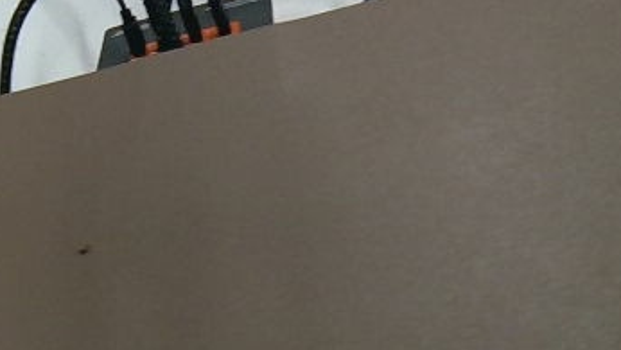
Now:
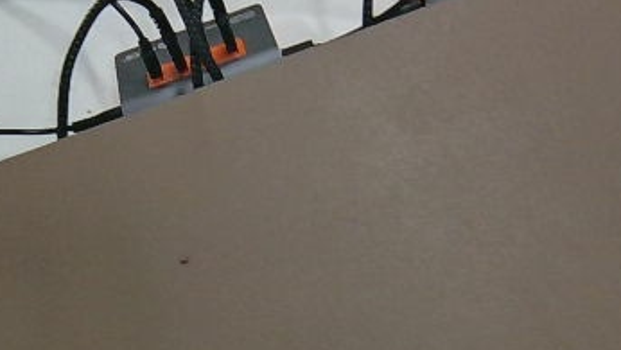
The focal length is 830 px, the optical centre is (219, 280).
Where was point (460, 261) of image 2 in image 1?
[400, 292]
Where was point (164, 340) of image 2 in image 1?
[41, 340]
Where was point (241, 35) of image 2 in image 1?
[240, 18]
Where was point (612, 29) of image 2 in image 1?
out of view
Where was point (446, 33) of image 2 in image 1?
[439, 20]
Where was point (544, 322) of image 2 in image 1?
out of view
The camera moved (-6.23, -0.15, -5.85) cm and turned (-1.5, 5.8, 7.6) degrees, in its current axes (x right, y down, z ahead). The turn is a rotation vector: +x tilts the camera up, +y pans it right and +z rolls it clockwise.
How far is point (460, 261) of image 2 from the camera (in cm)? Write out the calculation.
Same point in image 1: (400, 292)
Lens distortion: small
With the camera's turn undone = (400, 292) rotated by (1.5, -5.8, -7.6) degrees = (312, 252)
Parallax in x = 312 - 460 = -148 px
Pixels from centre = 312 - 219 = 93 px
Depth = (focal length · move right - pixels from centre · move ahead) / parallax = (830 · (-6.23) - 93 · (-5.85)) / (-148) = (-5170.9 - (-544.05)) / (-148) = -4626.85 / (-148) = 31.3 cm
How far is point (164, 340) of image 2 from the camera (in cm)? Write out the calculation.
Same point in image 1: (41, 340)
Lens distortion: small
With the camera's turn undone = (41, 340) rotated by (1.5, -5.8, -7.6) degrees = (-40, 349)
Parallax in x = -40 - 164 = -204 px
Pixels from centre = -40 - 219 = -259 px
Depth = (focal length · move right - pixels from centre · move ahead) / parallax = (830 · (-6.23) - (-259) · (-5.85)) / (-204) = (-5170.9 - 1515.15) / (-204) = -6686.05 / (-204) = 32.8 cm
